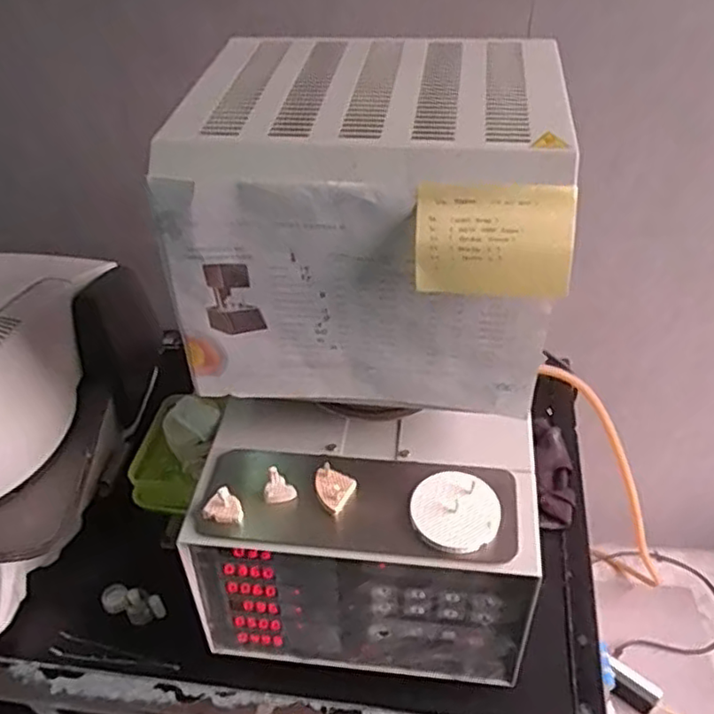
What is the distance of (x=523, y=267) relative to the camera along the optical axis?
442mm

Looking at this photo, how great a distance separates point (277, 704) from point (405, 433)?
1.058 feet

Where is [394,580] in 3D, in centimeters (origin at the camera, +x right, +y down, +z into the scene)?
(3.5, 20.6, 61.1)

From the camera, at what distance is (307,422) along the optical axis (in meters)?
0.691

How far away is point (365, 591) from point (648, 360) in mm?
779

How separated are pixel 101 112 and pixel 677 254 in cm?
81.9

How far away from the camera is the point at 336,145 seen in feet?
1.485

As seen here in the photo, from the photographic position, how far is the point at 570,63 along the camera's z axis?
844 millimetres

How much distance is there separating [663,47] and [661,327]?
457mm

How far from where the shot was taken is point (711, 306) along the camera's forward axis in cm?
108.2

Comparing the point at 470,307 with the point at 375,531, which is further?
the point at 375,531

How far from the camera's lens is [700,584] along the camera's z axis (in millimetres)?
1515

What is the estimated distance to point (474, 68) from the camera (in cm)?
53.1

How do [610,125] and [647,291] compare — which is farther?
[647,291]

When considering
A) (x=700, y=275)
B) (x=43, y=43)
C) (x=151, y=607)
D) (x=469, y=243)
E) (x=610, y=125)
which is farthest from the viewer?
(x=700, y=275)

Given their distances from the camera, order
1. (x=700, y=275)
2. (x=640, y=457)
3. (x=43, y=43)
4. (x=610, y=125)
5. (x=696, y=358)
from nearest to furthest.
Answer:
(x=43, y=43) < (x=610, y=125) < (x=700, y=275) < (x=696, y=358) < (x=640, y=457)

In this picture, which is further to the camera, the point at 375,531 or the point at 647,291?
the point at 647,291

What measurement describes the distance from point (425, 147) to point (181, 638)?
0.671 metres

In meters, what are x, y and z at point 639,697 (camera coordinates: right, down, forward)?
(0.561, 0.677, 1.310)

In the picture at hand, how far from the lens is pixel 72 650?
0.740 m

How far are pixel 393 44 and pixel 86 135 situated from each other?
0.396 metres

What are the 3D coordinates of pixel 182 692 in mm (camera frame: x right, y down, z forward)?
(-186, 359, 707)

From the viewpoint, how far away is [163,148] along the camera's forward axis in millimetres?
464
